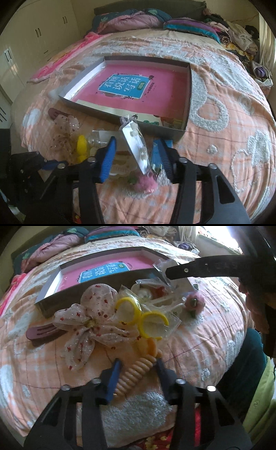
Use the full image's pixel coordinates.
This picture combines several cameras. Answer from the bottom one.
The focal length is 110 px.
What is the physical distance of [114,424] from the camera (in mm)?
91

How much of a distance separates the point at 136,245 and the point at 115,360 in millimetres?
613

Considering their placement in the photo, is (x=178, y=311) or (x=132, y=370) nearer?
(x=132, y=370)

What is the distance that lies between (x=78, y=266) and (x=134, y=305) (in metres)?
0.30

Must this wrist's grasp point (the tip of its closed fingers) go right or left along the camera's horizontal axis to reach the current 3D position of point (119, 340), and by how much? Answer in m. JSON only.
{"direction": "left", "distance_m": 0.020}

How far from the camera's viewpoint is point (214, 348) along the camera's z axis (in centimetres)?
13.8

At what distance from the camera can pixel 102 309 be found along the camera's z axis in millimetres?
118

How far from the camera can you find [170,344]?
0.14 metres

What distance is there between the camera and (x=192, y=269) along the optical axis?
9.4 centimetres

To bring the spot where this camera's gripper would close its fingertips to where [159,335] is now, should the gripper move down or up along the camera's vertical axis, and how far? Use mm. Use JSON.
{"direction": "up", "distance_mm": 35}

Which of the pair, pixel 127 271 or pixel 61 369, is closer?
pixel 61 369

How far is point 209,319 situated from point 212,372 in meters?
0.10

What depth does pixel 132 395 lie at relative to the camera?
0.11m

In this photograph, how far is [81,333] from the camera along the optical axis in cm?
11.1

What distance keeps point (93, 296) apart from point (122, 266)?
0.18m

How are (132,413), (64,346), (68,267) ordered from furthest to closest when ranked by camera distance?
(68,267) → (64,346) → (132,413)

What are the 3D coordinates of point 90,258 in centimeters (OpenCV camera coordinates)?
(-15.4, -25.4, 25.3)

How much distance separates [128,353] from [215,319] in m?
0.17

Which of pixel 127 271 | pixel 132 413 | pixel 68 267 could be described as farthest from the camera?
pixel 68 267

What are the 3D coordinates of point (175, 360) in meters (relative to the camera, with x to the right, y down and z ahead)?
(0.049, 0.032, 0.126)

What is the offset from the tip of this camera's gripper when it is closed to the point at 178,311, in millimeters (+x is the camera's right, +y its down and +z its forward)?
(61, -71, 16)

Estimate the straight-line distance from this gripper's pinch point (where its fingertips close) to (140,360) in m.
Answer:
0.02

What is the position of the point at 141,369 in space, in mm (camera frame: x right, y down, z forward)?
(4, 34, 103)

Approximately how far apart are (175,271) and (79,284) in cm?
13.6

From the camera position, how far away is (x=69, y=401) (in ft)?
0.17

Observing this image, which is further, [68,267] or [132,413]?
[68,267]

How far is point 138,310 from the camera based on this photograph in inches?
4.71
